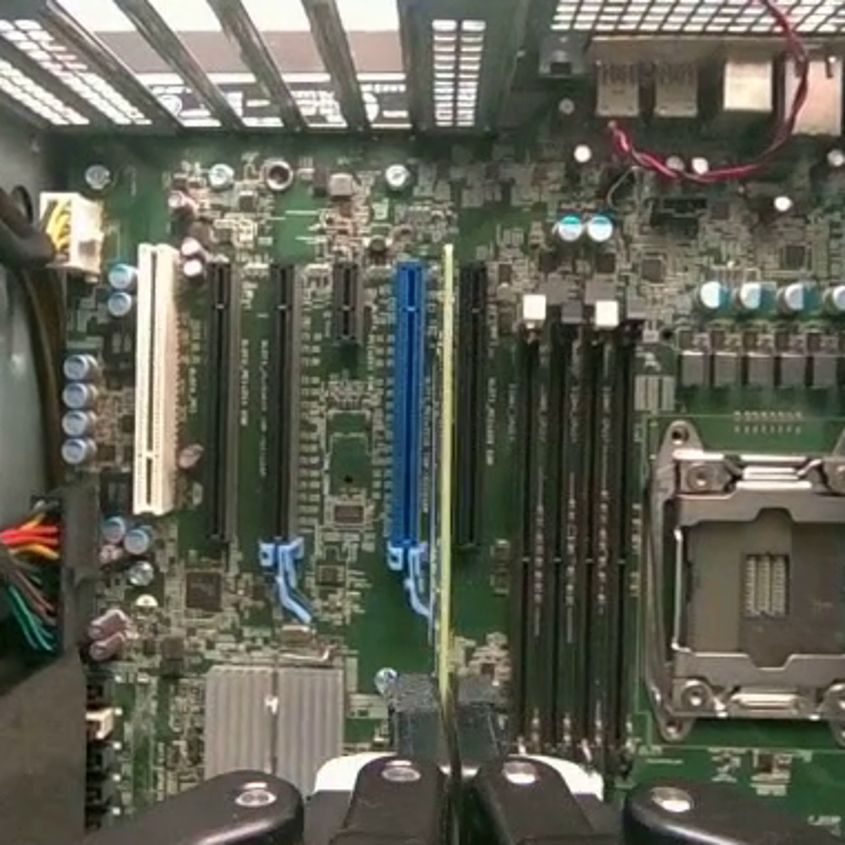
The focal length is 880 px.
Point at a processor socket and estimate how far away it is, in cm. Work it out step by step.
Location: (772, 622)
Opposite edges: (767, 719), (774, 456)
Span in pixels = √((774 − 767)² + (719 − 456)²) = 263 px
Physical span ≈ 8.4 cm
Distance = focal length × physical span / span in pixels = 880 × 8.4 / 263 = 28.1 cm
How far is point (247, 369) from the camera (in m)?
0.29
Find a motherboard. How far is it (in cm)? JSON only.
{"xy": [670, 464], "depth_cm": 28.0}
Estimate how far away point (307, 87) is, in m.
0.24
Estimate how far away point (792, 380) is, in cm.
27.7
